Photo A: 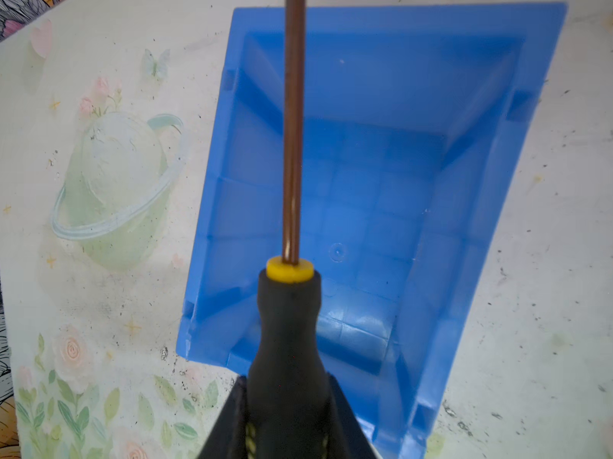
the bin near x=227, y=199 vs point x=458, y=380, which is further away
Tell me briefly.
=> I think point x=458, y=380.
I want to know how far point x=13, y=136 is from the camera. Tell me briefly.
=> It's 0.412 m away.
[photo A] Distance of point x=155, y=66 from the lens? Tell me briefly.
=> Close to 0.316 m.
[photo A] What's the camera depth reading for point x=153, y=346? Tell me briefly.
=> Roughly 0.324 m.
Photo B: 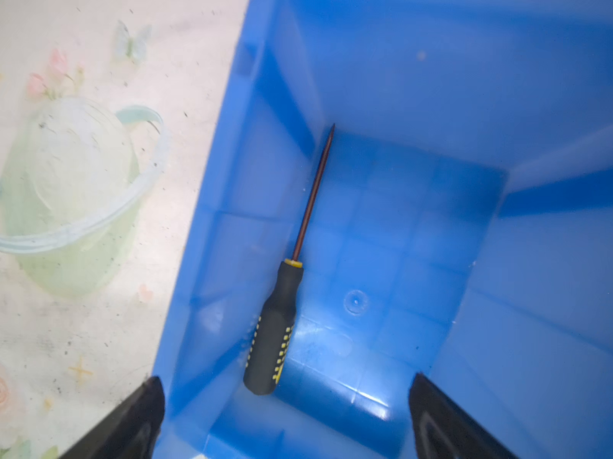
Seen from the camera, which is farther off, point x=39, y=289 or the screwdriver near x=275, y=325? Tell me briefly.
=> My answer is point x=39, y=289.
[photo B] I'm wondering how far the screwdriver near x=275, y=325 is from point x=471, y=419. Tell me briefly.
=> The distance is about 0.131 m.
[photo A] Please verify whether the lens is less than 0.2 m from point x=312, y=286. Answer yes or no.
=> yes
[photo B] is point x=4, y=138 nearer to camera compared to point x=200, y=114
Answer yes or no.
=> no
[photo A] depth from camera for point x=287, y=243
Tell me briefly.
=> It's 0.082 m away.
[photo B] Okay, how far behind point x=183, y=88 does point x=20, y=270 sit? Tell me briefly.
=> Point x=20, y=270 is farther by 0.041 m.
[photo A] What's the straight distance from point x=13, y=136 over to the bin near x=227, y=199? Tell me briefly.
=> My estimate is 0.528 m.
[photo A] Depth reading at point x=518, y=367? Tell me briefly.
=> About 0.218 m from the camera.
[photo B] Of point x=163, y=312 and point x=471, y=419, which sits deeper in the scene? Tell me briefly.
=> Point x=163, y=312, by depth.
